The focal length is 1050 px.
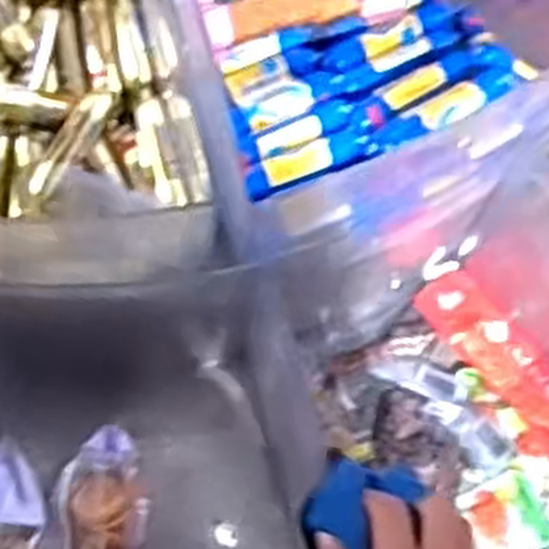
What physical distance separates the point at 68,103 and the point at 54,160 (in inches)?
1.86

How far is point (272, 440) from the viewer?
0.858m

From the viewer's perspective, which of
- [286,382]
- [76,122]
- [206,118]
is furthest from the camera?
[286,382]

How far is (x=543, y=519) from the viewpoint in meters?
0.840

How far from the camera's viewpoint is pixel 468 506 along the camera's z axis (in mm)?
843

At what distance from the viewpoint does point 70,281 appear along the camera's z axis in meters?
0.711

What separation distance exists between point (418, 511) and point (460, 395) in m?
0.285

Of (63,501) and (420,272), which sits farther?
(420,272)

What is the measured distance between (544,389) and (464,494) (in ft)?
0.354

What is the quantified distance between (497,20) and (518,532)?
39.8 centimetres

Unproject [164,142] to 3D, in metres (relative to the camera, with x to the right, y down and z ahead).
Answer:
(-0.075, -0.089, 0.719)

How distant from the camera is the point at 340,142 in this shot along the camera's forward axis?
72.7 cm

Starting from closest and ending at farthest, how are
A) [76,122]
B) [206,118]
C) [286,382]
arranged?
1. [206,118]
2. [76,122]
3. [286,382]

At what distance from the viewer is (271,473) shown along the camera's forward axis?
0.854 m

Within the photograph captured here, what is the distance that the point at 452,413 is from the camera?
34.17 inches

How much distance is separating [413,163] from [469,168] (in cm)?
6.5

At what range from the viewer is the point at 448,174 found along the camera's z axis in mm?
724

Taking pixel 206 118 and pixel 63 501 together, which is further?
pixel 63 501

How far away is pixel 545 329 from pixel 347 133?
0.290 meters

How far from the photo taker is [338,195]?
67.1 cm

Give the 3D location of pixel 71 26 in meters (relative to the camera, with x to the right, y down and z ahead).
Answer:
(-0.146, -0.178, 0.765)

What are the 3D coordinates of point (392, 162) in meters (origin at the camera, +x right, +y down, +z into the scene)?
(0.074, -0.070, 0.675)

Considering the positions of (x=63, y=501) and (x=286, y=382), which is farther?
(x=286, y=382)
